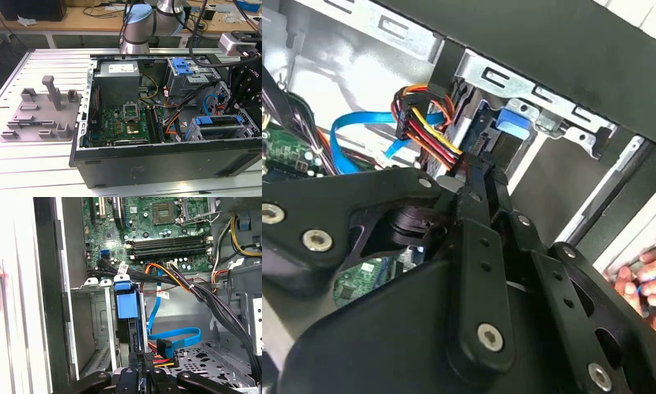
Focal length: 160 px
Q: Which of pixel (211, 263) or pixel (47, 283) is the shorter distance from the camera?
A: pixel (47, 283)
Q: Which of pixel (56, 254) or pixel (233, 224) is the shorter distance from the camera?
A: pixel (56, 254)
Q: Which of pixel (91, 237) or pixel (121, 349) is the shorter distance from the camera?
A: pixel (121, 349)
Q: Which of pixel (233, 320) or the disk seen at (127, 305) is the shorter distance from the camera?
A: the disk seen at (127, 305)
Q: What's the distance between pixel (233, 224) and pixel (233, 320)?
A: 185mm
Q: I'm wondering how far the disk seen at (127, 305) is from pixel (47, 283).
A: 86mm
